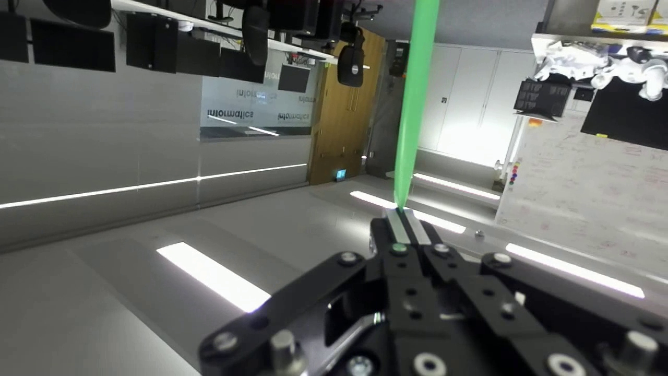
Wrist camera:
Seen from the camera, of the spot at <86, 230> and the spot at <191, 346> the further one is the spot at <86, 230>.
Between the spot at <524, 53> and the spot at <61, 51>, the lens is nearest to the spot at <61, 51>.
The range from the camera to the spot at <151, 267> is 235 centimeters.
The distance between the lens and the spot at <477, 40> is 550 centimeters.
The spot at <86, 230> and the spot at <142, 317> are 208 centimeters apart.
